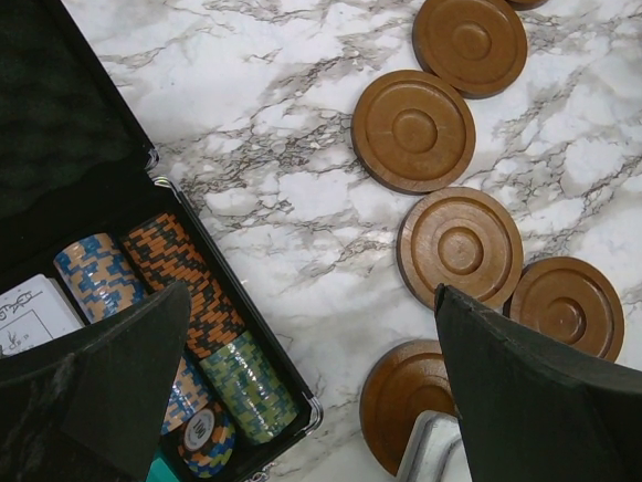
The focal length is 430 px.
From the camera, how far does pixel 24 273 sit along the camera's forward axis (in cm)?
28.6

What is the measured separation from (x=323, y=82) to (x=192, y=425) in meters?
0.286

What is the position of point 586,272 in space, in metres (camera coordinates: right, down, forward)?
(0.232, 0.027, 0.370)

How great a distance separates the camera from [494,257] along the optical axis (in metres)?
0.362

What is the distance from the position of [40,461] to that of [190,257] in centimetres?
22.6

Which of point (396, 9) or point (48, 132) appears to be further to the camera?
point (396, 9)

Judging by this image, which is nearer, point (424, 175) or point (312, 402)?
point (312, 402)

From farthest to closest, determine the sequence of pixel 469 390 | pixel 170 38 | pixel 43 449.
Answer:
pixel 170 38 > pixel 469 390 > pixel 43 449

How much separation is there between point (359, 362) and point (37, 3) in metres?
0.293

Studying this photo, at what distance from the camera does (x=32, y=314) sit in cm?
28.5

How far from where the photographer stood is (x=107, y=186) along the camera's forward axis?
0.956 ft

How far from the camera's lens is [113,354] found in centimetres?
9.8

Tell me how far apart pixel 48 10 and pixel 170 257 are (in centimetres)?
15.0

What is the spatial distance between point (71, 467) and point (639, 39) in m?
0.569

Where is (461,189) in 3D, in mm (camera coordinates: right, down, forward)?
(119, -44, 364)

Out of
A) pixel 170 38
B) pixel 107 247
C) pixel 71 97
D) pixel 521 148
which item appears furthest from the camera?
pixel 521 148

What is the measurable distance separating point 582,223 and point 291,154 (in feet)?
0.895

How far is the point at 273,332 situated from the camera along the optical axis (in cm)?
33.5

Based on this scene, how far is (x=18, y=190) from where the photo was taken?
0.874 ft

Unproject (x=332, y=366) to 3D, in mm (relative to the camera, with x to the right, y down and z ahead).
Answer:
(9, 98, 338)

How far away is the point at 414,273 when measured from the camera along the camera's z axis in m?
0.348

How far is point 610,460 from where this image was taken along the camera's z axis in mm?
59

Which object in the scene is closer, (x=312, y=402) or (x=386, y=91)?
(x=312, y=402)
